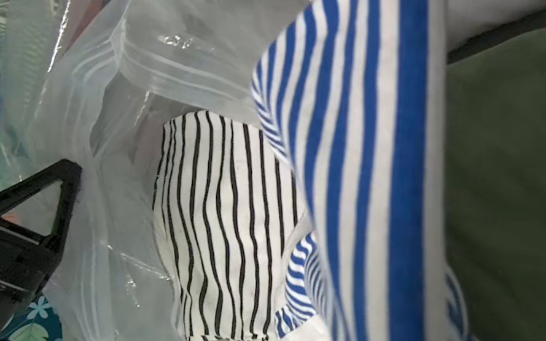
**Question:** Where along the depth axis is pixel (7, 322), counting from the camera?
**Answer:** Roughly 351 millimetres.

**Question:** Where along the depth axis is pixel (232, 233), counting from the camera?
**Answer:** Roughly 355 millimetres.

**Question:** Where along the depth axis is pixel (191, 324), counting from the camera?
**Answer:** Roughly 414 millimetres.

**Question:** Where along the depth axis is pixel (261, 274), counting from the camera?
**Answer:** Roughly 326 millimetres.

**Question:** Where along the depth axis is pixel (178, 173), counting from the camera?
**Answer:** Roughly 424 millimetres.

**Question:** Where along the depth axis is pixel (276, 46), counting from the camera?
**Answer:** Roughly 102 millimetres.

